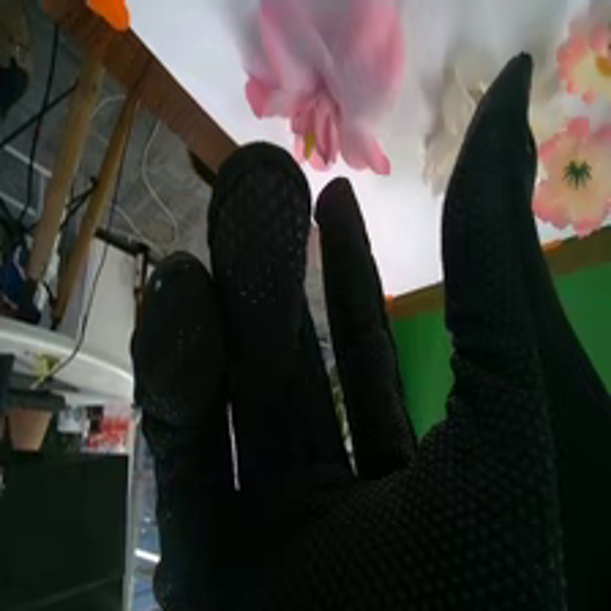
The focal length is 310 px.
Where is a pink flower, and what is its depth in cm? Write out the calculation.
Location: (331, 72)
Edge pixels: (250, 75), (397, 88)
Apparent size = sqrt((397 - 250)^2 + (88 - 75)^2) = 148 px
True size ≈ 7.4 cm
Distance from the camera = focal length * true size / apparent size = 310 * 7.4 / 148 = 15.5 cm
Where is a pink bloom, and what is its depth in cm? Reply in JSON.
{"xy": [585, 61], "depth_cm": 14.9}
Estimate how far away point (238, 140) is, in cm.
19.4
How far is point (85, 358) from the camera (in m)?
0.531
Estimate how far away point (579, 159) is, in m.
0.179
